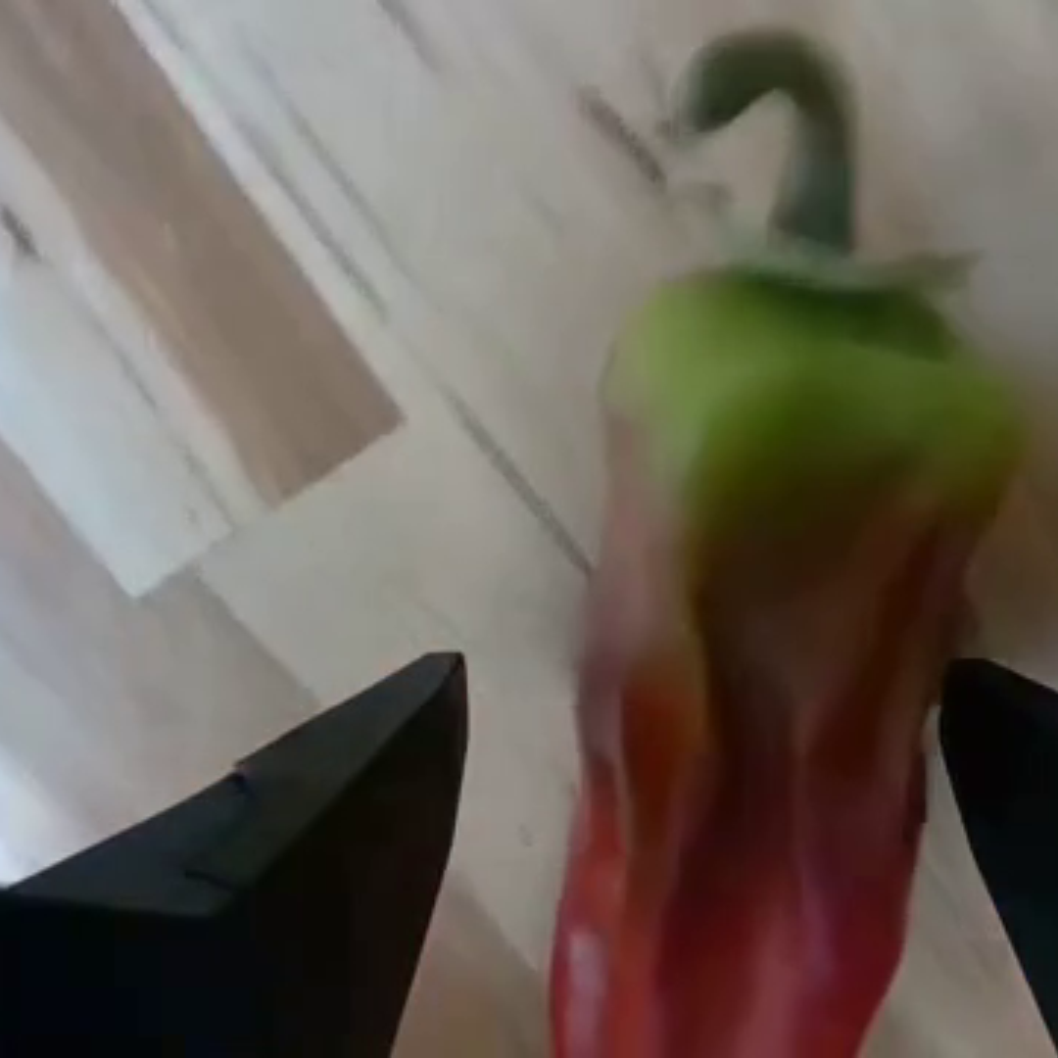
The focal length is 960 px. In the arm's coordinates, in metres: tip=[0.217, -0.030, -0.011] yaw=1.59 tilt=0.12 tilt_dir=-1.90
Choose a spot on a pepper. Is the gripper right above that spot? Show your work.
Pepper: pixel (753, 794)
Going straight down, the gripper lands at: (725, 702)
Error right in the picture ≈ 0.004 m
Error up in the picture ≈ -0.003 m
Picture right, in the arm's axes = (cos(yaw), sin(yaw)) = (cos(1.59), sin(1.59)) = (-0.019, 1.000)
Picture up, in the arm's axes = (-sin(yaw), cos(yaw)) = (-1.000, -0.019)
Move = error right · picture right + error up · picture up = 0.004 · (-0.019, 1.000) + (-0.003) · (-1.000, -0.019) = (0.003, 0.004) m
Goal = tip + move = (0.217, -0.030) + (0.003, 0.004) = (0.220, -0.026) m
Distance to move = √(0.003² + 0.004²) = 0.005 m
Lined up (within 0.02 m)? 0.005 < 0.02, so yes
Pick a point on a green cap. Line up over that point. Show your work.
Green cap: pixel (809, 412)
Going straight down, the gripper lands at: (725, 702)
Error right in the picture ≈ 0.008 m
Error up in the picture ≈ 0.036 m
Picture right, in the arm's axes = (cos(yaw), sin(yaw)) = (cos(1.59), sin(1.59)) = (-0.019, 1.000)
Picture up, in the arm's axes = (-sin(yaw), cos(yaw)) = (-1.000, -0.019)
Move = error right · picture right + error up · picture up = 0.008 · (-0.019, 1.000) + 0.036 · (-1.000, -0.019) = (-0.036, 0.007) m
Goal = tip + move = (0.217, -0.030) + (-0.036, 0.007) = (0.181, -0.023) m
Distance to move = √((-0.036)² + 0.007²) = 0.037 m
Lined up before the move (within 0.02 m)? 0.037 ≥ 0.02, so no
